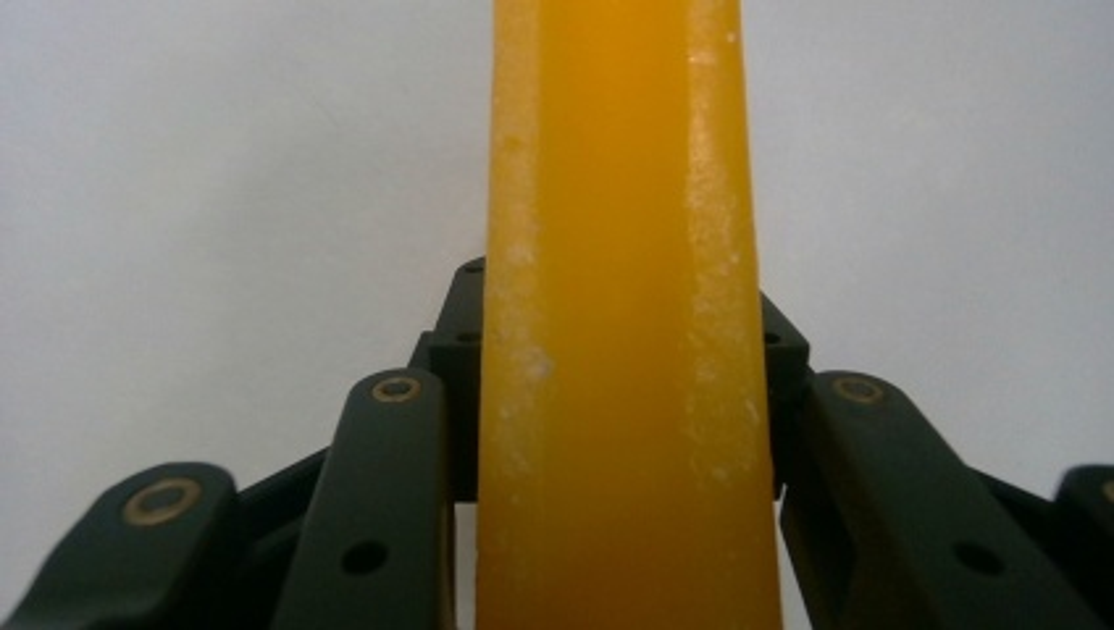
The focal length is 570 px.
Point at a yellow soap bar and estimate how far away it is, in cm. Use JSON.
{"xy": [629, 486], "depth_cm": 6.9}
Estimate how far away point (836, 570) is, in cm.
6.9
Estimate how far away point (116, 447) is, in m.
0.124
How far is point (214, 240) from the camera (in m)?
0.133
